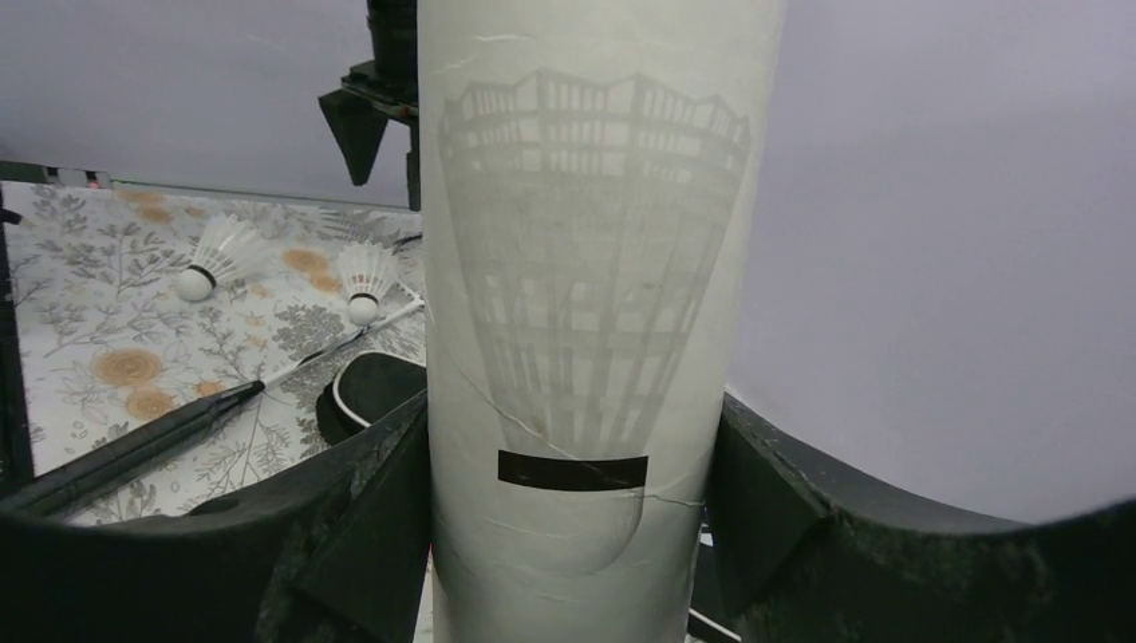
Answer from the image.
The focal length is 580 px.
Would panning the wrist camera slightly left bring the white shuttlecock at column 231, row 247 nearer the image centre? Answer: Yes
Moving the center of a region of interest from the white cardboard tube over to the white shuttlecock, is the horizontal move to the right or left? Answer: Left
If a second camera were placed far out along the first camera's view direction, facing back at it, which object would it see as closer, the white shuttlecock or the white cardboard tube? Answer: The white shuttlecock
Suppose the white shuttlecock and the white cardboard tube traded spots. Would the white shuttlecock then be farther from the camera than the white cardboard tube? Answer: No
